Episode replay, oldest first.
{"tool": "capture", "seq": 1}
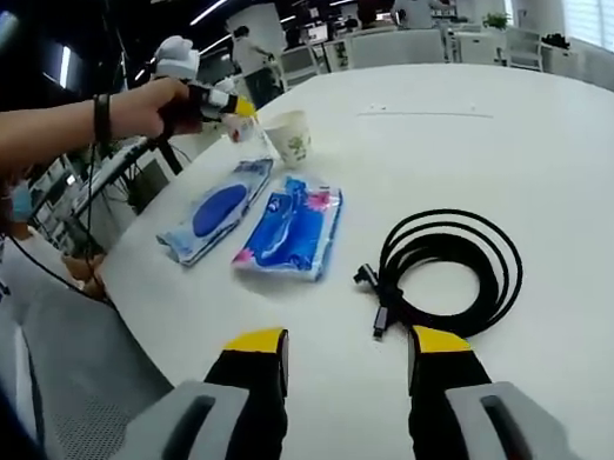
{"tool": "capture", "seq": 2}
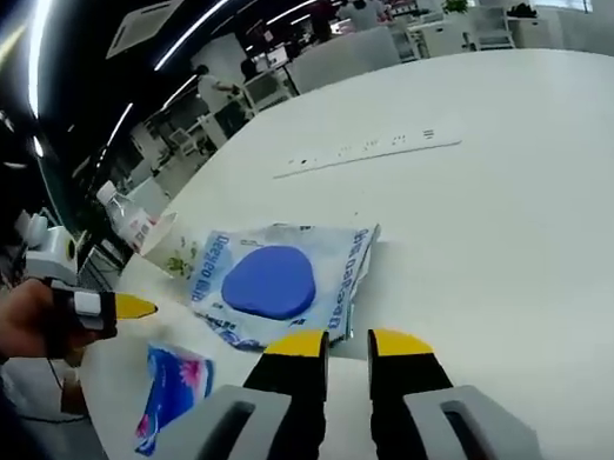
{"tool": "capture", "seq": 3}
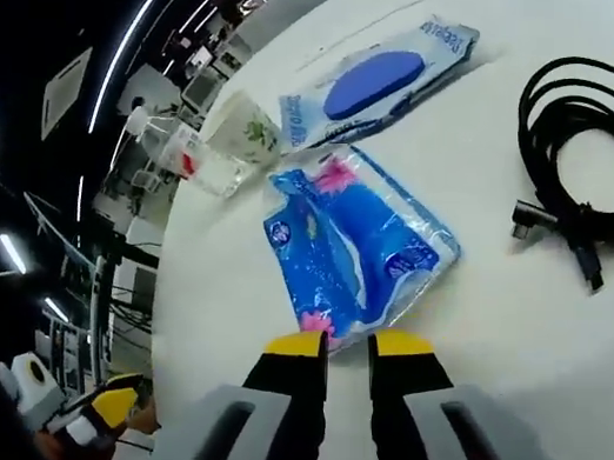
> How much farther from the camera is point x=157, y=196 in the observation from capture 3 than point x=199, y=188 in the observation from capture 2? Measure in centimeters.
343.2 cm.
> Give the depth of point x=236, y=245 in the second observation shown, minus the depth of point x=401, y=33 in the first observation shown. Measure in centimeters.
-51.8 cm.
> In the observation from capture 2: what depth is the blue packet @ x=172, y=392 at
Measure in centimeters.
Approx. 17.5 cm.
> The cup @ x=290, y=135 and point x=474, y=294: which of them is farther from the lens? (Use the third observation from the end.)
The cup @ x=290, y=135.
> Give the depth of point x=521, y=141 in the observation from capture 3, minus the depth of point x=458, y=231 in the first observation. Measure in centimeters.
-13.0 cm.
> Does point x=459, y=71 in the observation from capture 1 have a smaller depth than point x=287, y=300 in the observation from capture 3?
No.
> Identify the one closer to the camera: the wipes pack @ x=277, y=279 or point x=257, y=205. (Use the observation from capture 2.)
The wipes pack @ x=277, y=279.
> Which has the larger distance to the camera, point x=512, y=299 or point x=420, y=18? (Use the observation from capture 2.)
Point x=420, y=18.
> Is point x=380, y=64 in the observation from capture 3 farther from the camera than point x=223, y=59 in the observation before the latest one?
No.
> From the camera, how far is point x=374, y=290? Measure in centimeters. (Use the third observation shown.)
Approx. 12.1 cm.
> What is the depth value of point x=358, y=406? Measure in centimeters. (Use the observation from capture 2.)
Approx. 12.5 cm.
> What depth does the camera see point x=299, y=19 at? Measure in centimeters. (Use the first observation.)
Approx. 260.1 cm.
